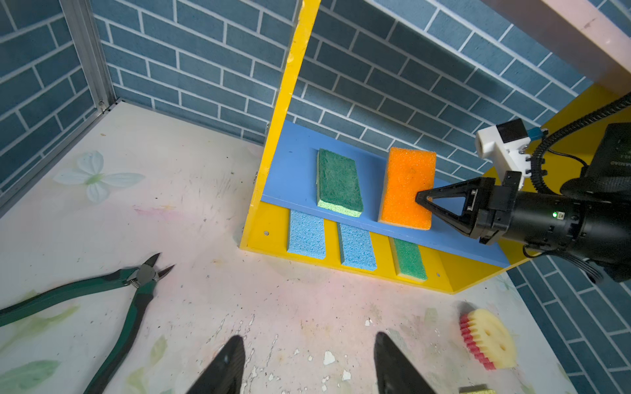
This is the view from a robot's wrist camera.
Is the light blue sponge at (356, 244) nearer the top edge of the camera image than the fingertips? Yes.
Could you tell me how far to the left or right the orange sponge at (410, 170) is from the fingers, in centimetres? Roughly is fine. 16 cm right.
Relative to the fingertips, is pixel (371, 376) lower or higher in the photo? Lower.
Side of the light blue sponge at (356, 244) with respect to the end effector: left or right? Right.
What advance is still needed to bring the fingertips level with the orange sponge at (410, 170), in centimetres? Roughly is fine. 25 cm.
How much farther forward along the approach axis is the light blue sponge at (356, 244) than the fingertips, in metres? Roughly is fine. 0.34 m.
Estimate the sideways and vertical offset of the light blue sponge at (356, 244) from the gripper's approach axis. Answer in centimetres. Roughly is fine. 11 cm right / 18 cm down.
